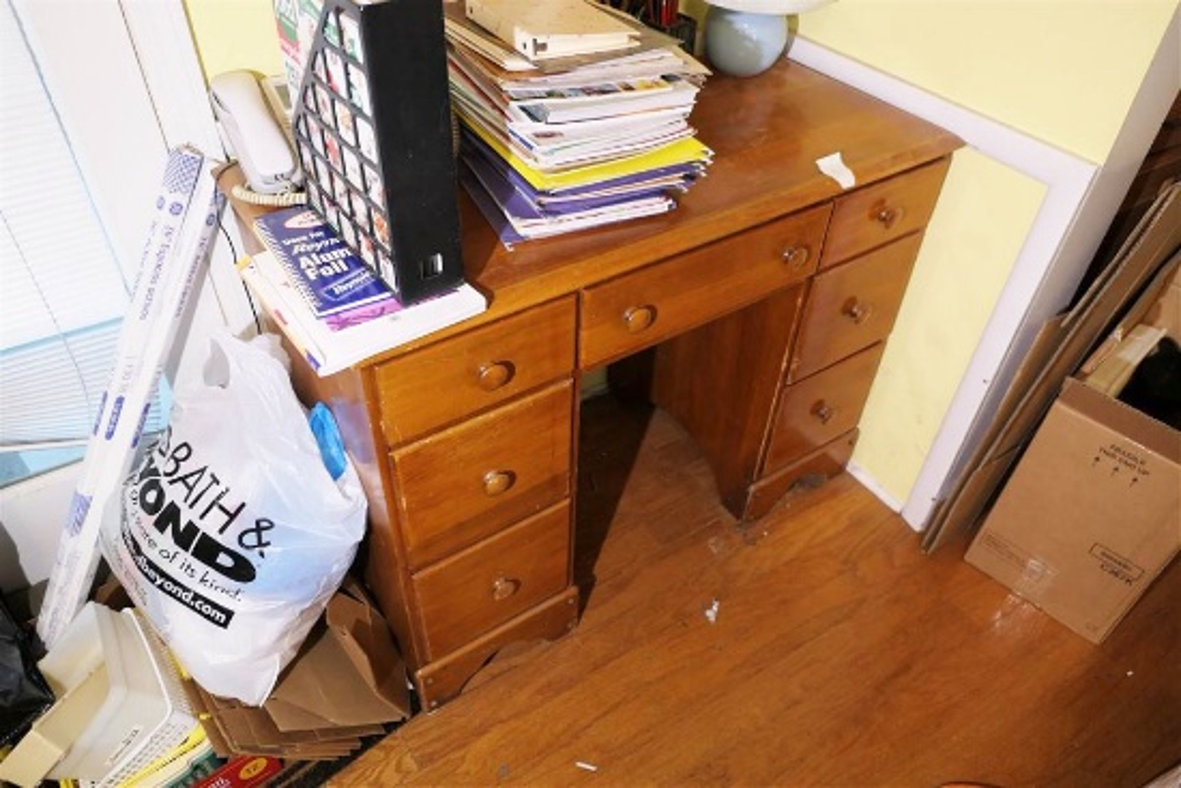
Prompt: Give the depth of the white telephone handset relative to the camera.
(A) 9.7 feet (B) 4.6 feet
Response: (B) 4.6 feet

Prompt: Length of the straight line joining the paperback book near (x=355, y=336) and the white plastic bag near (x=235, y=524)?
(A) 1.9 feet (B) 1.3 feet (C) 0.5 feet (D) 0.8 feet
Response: (B) 1.3 feet

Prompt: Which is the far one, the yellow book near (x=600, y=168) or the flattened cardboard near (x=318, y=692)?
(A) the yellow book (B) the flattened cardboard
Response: (B) the flattened cardboard

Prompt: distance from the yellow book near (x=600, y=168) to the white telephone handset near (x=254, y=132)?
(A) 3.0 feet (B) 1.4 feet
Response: (B) 1.4 feet

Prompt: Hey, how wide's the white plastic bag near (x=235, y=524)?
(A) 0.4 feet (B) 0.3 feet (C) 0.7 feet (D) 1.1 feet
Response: (D) 1.1 feet

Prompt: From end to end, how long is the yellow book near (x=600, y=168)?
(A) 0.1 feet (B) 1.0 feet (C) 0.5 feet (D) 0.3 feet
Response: (B) 1.0 feet

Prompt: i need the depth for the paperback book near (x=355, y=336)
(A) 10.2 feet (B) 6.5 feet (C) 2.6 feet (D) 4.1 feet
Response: (D) 4.1 feet

